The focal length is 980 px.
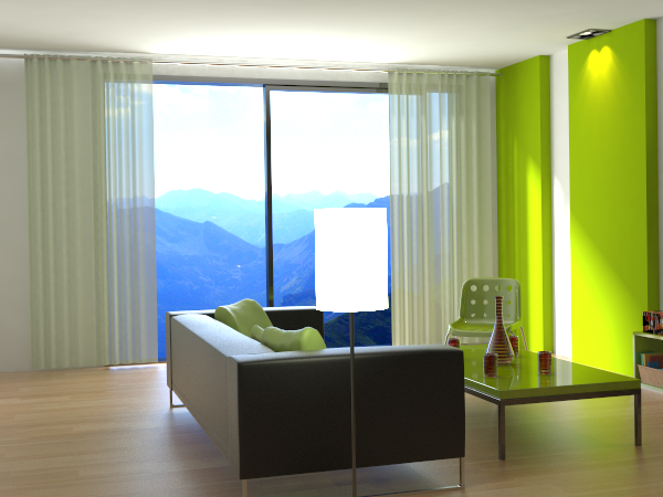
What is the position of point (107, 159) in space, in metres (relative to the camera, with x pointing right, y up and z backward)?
(-1.87, 0.74, -8.30)

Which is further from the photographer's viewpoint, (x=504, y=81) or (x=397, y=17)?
(x=504, y=81)

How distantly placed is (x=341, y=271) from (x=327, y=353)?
0.56m

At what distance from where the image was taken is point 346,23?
7118 mm

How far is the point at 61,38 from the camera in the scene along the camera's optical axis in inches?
300

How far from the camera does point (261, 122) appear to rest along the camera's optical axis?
1502 cm

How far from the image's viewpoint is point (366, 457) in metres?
4.18

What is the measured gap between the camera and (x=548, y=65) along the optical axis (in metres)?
8.54

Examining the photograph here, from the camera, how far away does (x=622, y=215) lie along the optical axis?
7.31m

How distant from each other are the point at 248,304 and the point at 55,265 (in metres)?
2.59

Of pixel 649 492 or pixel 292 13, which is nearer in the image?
pixel 649 492

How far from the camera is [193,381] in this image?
17.4 ft

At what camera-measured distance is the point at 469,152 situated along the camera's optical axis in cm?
919

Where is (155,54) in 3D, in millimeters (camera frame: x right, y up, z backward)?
(-1490, 1645, -8383)

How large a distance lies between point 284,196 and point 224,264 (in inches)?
54.4

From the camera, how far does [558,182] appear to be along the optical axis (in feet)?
27.7

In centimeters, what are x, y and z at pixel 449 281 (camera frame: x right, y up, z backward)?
(110, -30, -912)

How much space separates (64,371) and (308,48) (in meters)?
3.33

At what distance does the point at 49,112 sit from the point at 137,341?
79.9 inches

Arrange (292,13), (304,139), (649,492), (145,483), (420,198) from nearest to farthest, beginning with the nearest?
(649,492), (145,483), (292,13), (420,198), (304,139)

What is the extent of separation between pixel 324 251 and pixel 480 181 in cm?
564

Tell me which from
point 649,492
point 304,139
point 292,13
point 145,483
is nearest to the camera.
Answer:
point 649,492

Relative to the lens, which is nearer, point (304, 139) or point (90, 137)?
point (90, 137)
